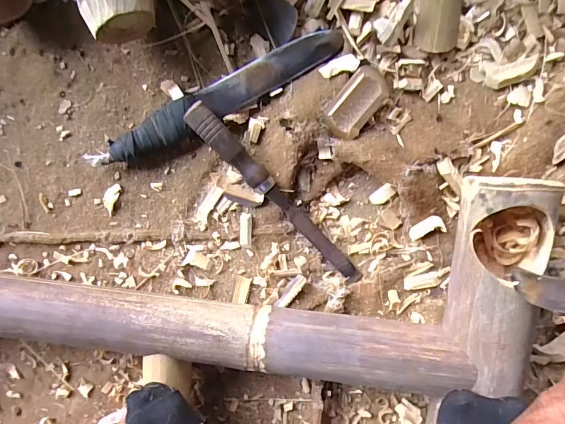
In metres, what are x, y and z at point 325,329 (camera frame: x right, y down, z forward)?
(0.040, 0.112, 0.373)

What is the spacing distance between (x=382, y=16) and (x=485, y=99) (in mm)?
128

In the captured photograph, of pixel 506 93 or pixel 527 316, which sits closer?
pixel 527 316

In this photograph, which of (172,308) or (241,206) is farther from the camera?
(241,206)

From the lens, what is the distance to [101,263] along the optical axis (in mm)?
430

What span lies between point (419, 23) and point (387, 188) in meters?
0.157

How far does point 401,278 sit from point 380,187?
0.099m

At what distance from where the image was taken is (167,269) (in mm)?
427

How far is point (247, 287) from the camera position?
1.398ft

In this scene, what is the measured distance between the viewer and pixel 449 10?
14.37 inches

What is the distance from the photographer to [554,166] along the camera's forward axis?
393mm

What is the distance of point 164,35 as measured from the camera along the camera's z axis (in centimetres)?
39.6

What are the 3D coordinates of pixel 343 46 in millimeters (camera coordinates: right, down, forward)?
(59, -160, 379)

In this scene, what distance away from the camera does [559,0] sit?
0.362m

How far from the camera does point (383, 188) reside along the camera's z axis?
1.338ft

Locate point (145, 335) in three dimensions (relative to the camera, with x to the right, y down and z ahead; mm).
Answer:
(-132, 119, 366)

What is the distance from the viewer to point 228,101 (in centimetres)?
39.1

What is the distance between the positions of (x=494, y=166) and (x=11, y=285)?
0.495 m

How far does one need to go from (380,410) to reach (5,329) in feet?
1.325

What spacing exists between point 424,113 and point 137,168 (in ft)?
0.991
